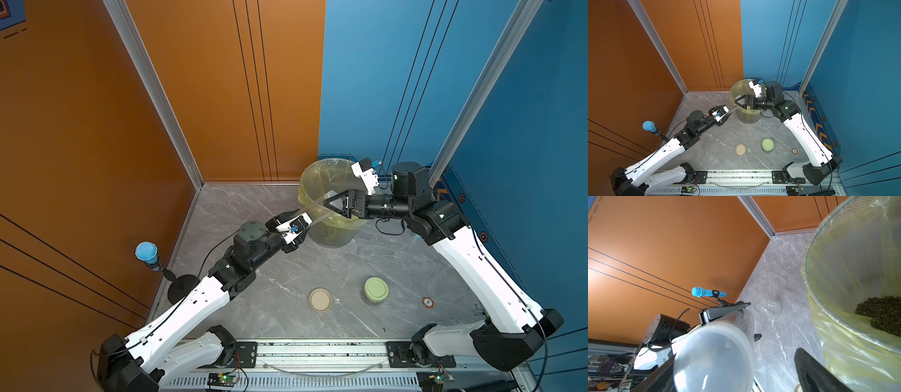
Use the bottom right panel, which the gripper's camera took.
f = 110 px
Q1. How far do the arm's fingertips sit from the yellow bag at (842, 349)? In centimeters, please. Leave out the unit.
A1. 13.4

